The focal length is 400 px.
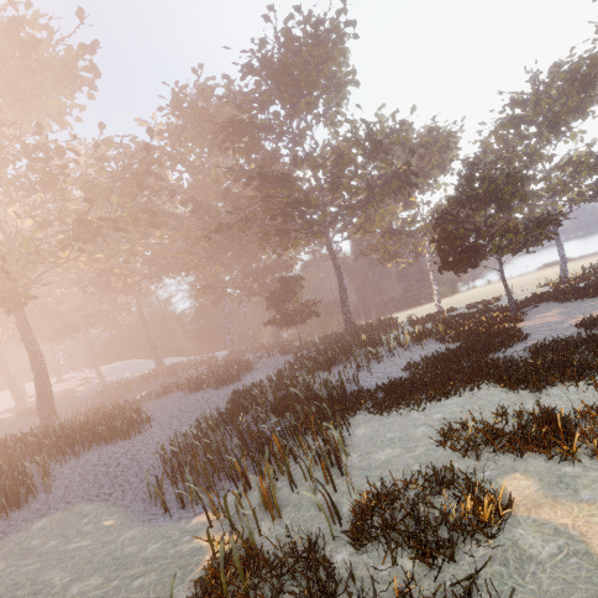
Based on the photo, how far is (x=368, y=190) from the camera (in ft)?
107

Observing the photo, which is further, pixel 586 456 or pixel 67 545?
pixel 67 545

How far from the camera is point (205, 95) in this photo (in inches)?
1994

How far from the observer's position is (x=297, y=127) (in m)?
34.1

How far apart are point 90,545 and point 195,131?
154ft

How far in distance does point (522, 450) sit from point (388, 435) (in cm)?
387

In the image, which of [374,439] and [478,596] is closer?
[478,596]

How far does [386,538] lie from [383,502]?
1.24m

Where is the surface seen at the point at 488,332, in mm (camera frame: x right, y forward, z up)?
(9557, 19318, -1753)

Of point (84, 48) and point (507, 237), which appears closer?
point (507, 237)

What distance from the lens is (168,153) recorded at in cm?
4946

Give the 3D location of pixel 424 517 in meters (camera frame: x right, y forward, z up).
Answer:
(1.99, 5.90, -3.45)

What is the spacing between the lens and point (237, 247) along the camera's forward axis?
167 ft

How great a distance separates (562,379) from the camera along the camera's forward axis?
33.9 ft

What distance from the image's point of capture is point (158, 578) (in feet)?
23.7

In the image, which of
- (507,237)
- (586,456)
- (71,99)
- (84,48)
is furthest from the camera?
(71,99)

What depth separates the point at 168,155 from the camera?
51220mm

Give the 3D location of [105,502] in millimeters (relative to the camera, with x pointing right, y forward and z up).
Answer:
(-6857, 13914, -7283)

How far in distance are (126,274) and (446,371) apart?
45134 millimetres

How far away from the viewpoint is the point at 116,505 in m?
13.4

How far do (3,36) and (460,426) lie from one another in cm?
4356

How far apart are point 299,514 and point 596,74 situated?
4027 centimetres

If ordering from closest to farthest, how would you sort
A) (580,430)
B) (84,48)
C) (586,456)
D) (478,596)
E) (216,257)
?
(478,596), (586,456), (580,430), (84,48), (216,257)
